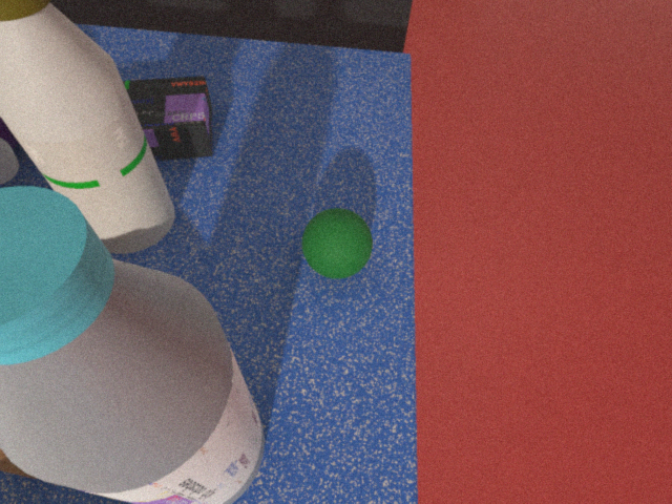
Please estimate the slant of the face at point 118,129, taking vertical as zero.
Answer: 0°.
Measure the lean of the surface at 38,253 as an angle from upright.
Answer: 90°.
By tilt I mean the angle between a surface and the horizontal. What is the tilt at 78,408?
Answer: 65°.
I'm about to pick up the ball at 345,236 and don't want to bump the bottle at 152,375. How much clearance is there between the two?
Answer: 8 centimeters.
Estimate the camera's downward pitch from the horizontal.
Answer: 56°.
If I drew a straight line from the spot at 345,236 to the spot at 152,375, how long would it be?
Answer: 16 centimeters.
